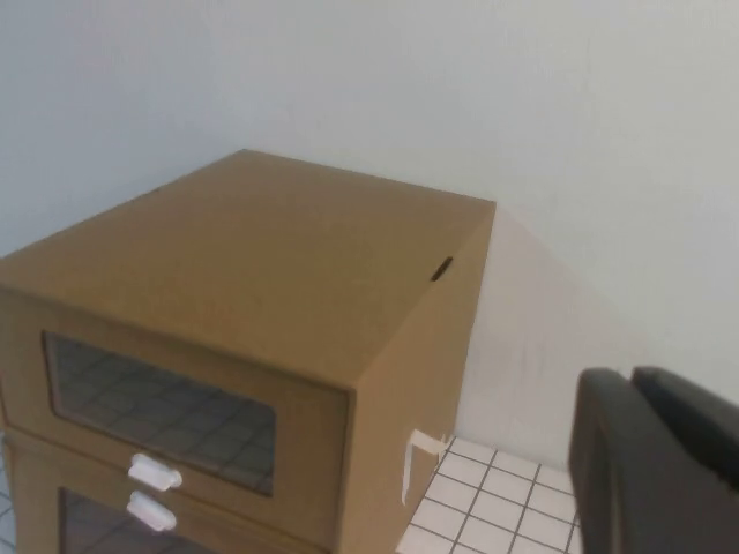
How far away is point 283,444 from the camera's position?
41.6 cm

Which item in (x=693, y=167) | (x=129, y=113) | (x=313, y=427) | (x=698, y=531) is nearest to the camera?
(x=698, y=531)

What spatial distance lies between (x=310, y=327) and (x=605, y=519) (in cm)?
37.4

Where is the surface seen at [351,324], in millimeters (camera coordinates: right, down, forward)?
(-6, 26, 451)

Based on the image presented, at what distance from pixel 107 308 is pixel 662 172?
466mm

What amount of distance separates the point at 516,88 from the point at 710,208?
0.20 metres

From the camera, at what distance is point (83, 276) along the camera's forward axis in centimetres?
48.7

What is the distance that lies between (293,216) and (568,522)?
404mm

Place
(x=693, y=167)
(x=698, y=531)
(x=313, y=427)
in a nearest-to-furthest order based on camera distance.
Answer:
1. (x=698, y=531)
2. (x=313, y=427)
3. (x=693, y=167)

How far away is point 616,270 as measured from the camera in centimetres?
65.3

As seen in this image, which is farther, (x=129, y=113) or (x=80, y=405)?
(x=129, y=113)

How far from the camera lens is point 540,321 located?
69.9 centimetres

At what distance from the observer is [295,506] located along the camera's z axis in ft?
1.41

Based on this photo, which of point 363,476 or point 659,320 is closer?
point 363,476

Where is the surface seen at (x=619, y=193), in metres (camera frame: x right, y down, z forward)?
(0.232, -0.082, 0.628)

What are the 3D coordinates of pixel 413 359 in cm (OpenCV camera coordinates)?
(3.8, 5.3, 49.5)

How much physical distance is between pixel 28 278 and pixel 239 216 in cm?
18.3

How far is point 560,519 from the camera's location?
0.70 metres

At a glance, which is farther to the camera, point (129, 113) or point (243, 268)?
point (129, 113)

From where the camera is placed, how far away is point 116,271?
0.50 metres

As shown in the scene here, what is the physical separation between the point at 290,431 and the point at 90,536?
0.23 metres

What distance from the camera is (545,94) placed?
62.3 centimetres

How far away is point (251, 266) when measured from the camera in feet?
1.71
